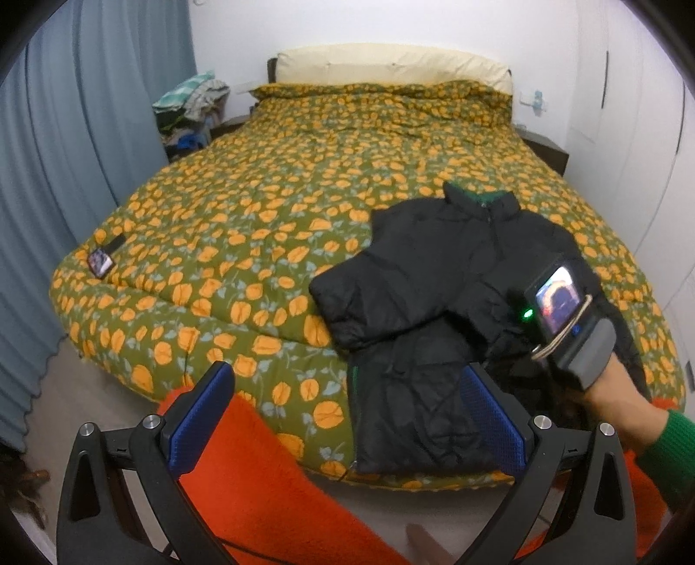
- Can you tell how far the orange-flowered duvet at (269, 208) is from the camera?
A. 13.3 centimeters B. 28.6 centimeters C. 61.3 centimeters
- C.
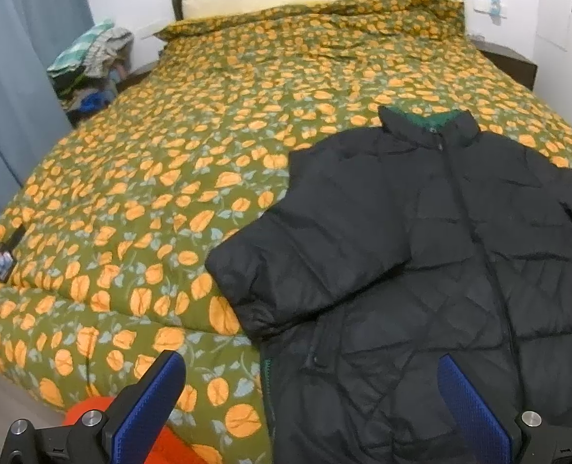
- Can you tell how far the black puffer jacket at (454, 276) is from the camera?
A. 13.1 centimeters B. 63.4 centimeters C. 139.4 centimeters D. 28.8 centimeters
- D.
